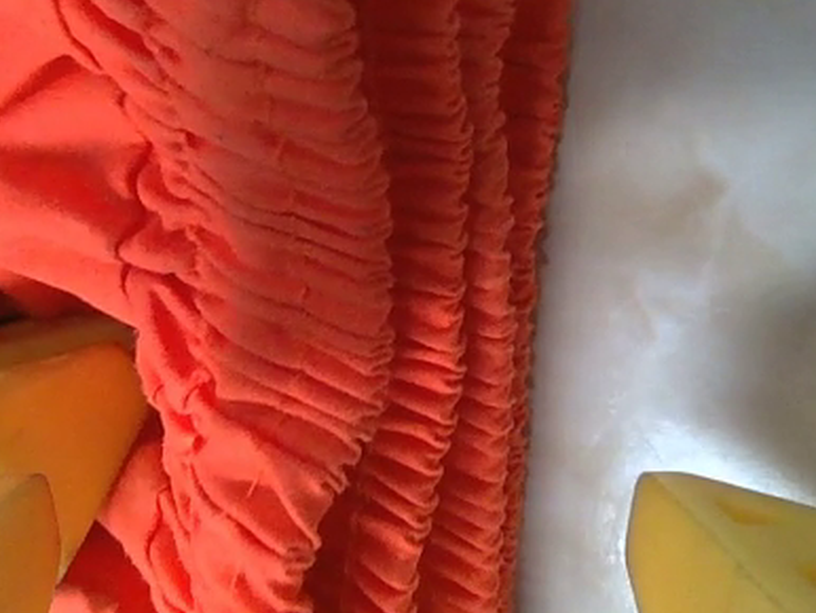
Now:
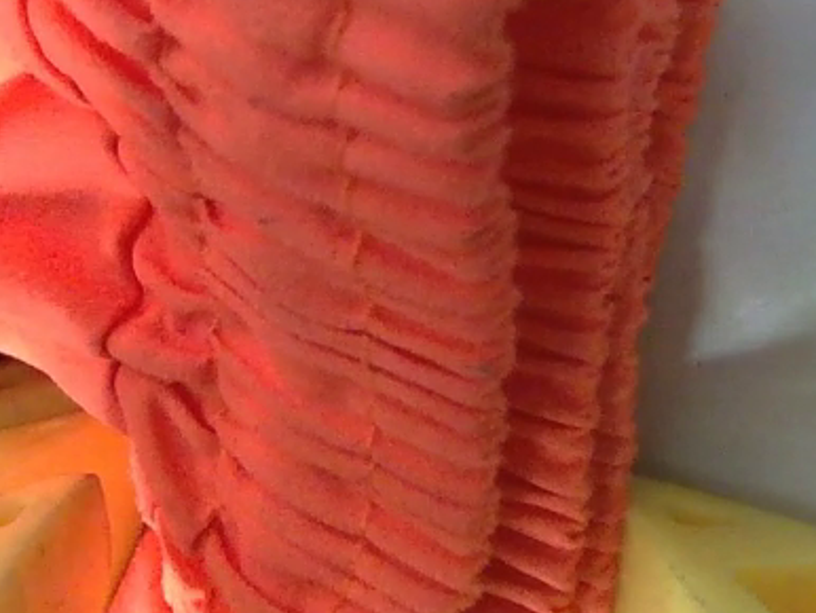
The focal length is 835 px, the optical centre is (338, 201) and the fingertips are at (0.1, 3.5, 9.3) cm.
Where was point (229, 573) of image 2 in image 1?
[208, 413]
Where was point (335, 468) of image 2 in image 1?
[280, 320]
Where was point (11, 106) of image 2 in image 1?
[47, 79]
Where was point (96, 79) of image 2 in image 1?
[107, 48]
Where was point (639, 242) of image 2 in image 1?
[501, 164]
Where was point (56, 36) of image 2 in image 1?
[79, 19]
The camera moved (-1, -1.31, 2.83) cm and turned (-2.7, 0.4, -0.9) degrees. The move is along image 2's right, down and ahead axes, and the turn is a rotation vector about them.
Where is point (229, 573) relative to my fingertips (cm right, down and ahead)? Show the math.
In image 1: (208, 413)
Lens distortion: small
Corrected for the turn = (208, 413) rotated by (2.7, -0.4, 0.9) degrees = (200, 370)
Shift in y = 370 − 573 = -203 px
Pixels from centre = 370 − 201 = 169 px
Depth = (focal length × move down − pixels from centre × move ahead) / shift = (835 × (-1.31) − 169 × 2.83) / (-203) = (-1093.85 − 478.27) / (-203) = -1572.12 / (-203) = 7.7 cm
Right of the camera = (x − centre x) × depth / focal length = (229 − 338) × 7.7 / 835 = -1.0 cm
Down from the camera = (y − centre y) × depth / focal length = (573 − 201) × 7.7 / 835 = 3.4 cm
Offset = (right, down, depth) − fingertips = (-1.0, 3.4, 7.7) − (0.1, 3.5, 9.3) = (-1.1, -0.1, -1.6) cm
Is that point where the fingertips would close? yes
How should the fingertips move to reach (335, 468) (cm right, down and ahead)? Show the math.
In image 1: (280, 320)
Lens distortion: small
Corrected for the turn = (280, 320) rotated by (2.7, -0.4, 0.9) degrees = (273, 279)
Shift in y = 279 − 468 = -189 px
Pixels from centre = 279 − 201 = 78 px
Depth = (focal length × move down − pixels from centre × move ahead) / shift = (835 × (-1.31) − 78 × 2.83) / (-189) = (-1093.85 − 220.74) / (-189) = -1314.59 / (-189) = 7.0 cm
Right of the camera = (x − centre x) × depth / focal length = (335 − 338) × 7.0 / 835 = 0.0 cm
Down from the camera = (y − centre y) × depth / focal length = (468 − 201) × 7.0 / 835 = 2.2 cm
Offset = (right, down, depth) − fingertips = (0.0, 2.2, 7.0) − (0.1, 3.5, 9.3) = (-0.1, -1.3, -2.3) cm
Is that point where the fingertips would close? no
